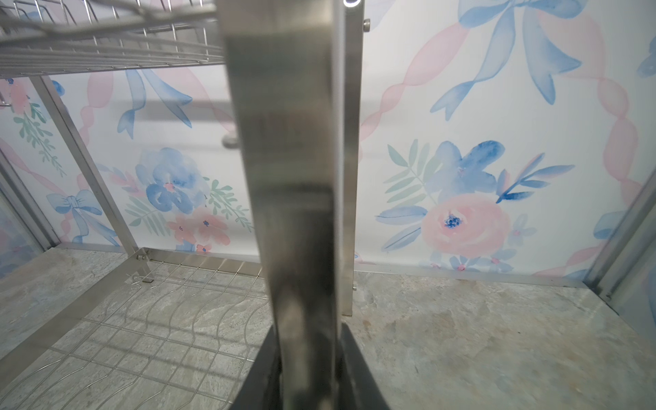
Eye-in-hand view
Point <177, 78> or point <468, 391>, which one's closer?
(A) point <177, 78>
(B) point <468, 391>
B
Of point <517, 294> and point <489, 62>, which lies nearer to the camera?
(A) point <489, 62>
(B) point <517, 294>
A
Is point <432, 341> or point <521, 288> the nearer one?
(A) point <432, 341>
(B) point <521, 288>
A
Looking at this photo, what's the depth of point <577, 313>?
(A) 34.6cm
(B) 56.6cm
A
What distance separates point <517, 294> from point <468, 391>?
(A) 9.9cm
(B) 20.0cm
B
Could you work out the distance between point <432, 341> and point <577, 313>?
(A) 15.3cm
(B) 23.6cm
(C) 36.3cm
B
